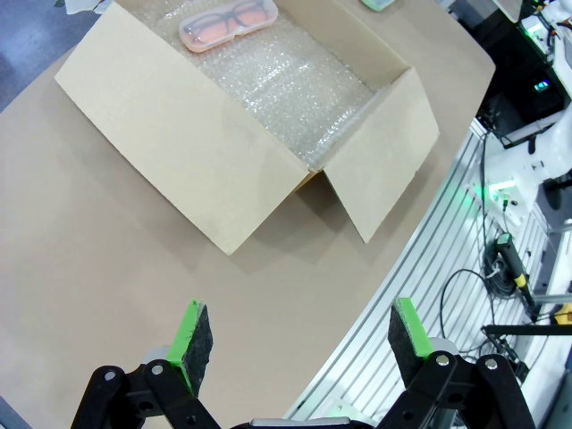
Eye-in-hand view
How do the point at (68, 412) and the point at (456, 131) compare, which is closer to the camera?
Should be the point at (68, 412).
Give the depth of the point at (52, 69) relative to the camera. A rough figure will do.
Estimated at 36 cm.
Which one is more distant from the lens: the point at (120, 127) or the point at (307, 233)?
The point at (307, 233) lies farther out.
Depth to the point at (233, 214), please. A rough figure will do.
It's roughly 35 cm from the lens.
Estimate depth: the point at (10, 174). A rough figure will do.
About 33 cm.
